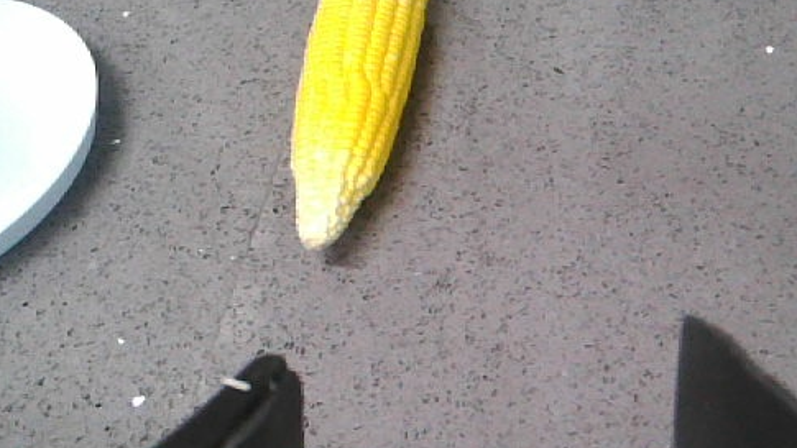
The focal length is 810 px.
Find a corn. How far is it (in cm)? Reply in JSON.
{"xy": [363, 40], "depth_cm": 35.3}
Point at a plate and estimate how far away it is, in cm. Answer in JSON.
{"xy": [25, 66], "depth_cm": 39.8}
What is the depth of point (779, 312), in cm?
31.5
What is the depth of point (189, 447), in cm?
8.7
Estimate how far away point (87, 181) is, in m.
0.363
